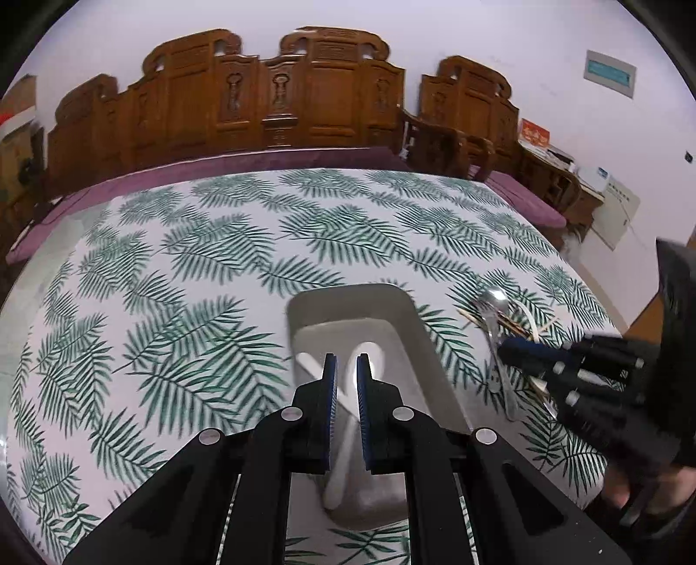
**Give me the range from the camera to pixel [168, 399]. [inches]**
about 8.1 inches

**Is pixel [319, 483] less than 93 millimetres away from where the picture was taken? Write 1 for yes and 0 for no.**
0

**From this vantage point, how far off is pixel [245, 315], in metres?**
about 0.290 metres

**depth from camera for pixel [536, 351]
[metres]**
about 0.143 metres

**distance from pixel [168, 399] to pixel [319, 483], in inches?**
about 6.5 inches

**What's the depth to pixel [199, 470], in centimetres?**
about 4.8 centimetres

